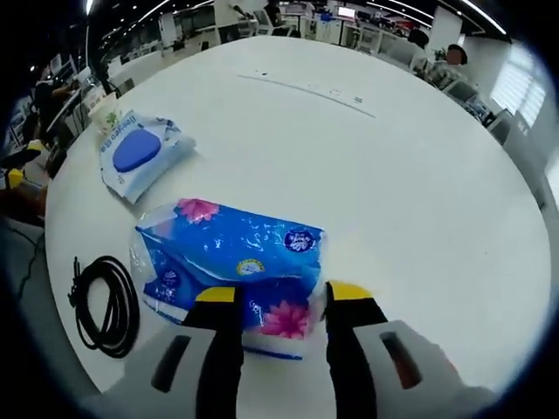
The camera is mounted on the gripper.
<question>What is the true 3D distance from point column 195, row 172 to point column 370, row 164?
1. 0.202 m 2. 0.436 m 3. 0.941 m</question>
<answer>1. 0.202 m</answer>
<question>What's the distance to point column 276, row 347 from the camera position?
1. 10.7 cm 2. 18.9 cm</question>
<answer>1. 10.7 cm</answer>
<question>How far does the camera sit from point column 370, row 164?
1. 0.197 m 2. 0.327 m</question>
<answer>1. 0.197 m</answer>
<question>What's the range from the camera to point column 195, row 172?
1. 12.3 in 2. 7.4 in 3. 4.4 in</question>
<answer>2. 7.4 in</answer>
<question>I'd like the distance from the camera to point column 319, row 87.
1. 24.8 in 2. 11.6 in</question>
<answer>2. 11.6 in</answer>
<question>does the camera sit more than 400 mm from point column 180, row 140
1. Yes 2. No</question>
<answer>2. No</answer>
